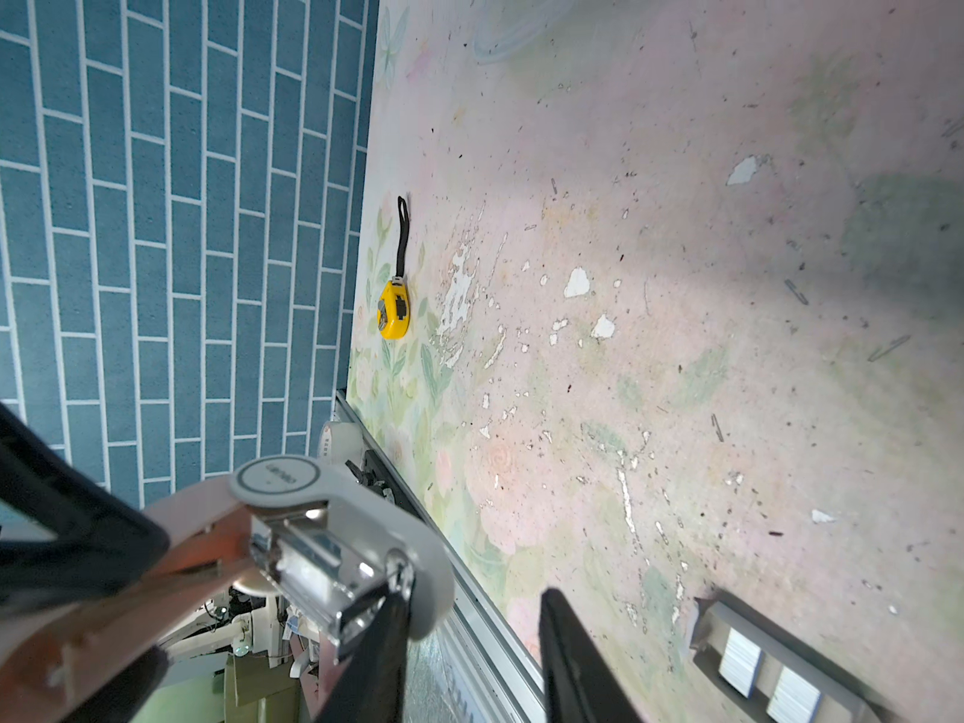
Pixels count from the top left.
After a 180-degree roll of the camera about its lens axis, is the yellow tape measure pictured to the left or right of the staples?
Right.
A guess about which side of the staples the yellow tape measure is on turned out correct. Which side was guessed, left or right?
Left.
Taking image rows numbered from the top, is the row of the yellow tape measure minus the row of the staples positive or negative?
Negative.
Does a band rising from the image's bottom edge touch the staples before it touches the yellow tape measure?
Yes.
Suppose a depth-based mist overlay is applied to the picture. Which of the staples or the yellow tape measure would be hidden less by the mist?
The staples.
